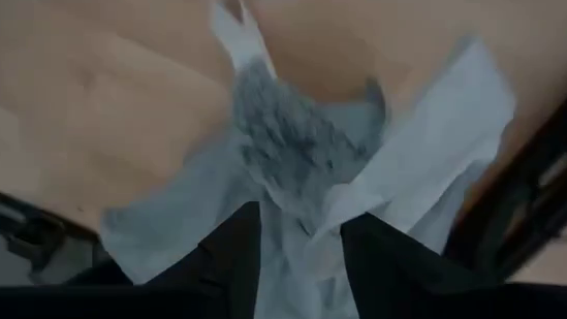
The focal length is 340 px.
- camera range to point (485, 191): 34.4 centimeters
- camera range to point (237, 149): 32.0 centimeters
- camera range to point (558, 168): 31.0 centimeters
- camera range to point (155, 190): 38.1 centimeters
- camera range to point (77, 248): 42.3 centimeters
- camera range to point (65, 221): 41.5 centimeters
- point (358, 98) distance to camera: 31.4 centimeters
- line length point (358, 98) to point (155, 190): 24.6 centimeters
